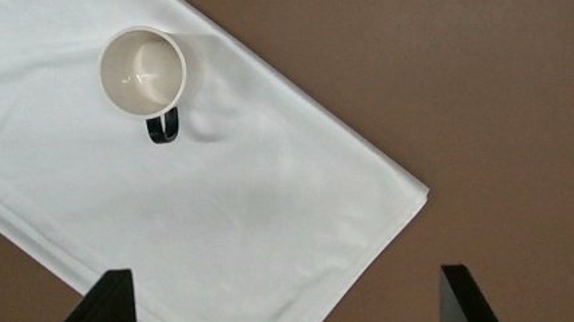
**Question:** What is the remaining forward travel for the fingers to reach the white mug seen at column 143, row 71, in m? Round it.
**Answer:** Around 0.33 m to go.

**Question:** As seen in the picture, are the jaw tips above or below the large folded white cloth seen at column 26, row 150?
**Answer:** The jaw tips appear below the large folded white cloth seen at column 26, row 150 in the picture.

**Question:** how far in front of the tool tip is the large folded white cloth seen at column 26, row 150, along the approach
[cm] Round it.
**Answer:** Still 34 cm.

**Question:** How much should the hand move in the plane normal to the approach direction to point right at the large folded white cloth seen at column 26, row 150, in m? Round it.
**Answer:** It's 0.28 m left and 0.04 m down in the gripper's frame.

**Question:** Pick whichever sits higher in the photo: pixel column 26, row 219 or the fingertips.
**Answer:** Pixel column 26, row 219 is higher in the photo.

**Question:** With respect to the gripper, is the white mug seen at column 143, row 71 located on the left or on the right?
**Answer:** Going by the photo, left.

